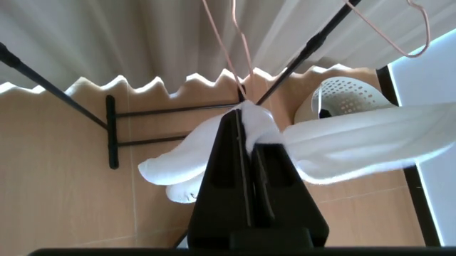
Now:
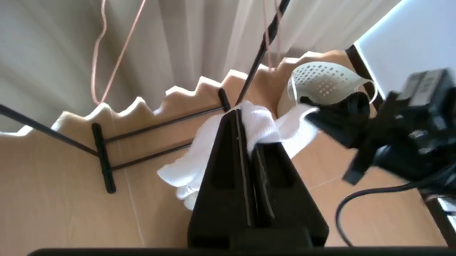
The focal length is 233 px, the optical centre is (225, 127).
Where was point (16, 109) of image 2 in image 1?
[35, 67]
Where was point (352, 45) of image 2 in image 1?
[385, 66]
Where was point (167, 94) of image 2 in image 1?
[187, 79]
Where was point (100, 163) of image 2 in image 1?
[108, 137]
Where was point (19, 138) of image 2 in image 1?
[33, 95]
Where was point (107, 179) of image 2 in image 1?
[111, 154]
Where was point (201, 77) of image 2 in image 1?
[224, 70]
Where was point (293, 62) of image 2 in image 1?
[320, 72]
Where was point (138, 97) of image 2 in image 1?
[157, 77]
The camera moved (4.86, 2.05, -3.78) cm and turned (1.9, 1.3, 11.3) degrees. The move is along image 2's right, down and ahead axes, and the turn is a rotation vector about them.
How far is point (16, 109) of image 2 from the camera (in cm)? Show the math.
Match in image 1: (35, 67)
Lens distortion: small
With the camera's turn undone = (35, 67) rotated by (-1.9, -1.3, -11.3) degrees = (20, 113)
Parallax in x = 20 - 16 = 4 px, too small to triangulate
Depth by eye ≈ 102.9 cm
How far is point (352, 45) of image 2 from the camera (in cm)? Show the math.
Match in image 1: (385, 66)
Lens distortion: small
With the camera's turn undone = (385, 66) rotated by (-1.9, -1.3, -11.3) degrees = (362, 46)
Parallax in x = 362 - 352 = 10 px
Pixels from centre = 362 - 225 = 137 px
Depth = (focal length × move right - pixels from centre × move ahead) / parallax = (233 × 4.86 - 137 × (-3.78)) / 10 = (1132.38 - (-517.86)) / 10 = 1650.24 / 10 = 165.0 cm
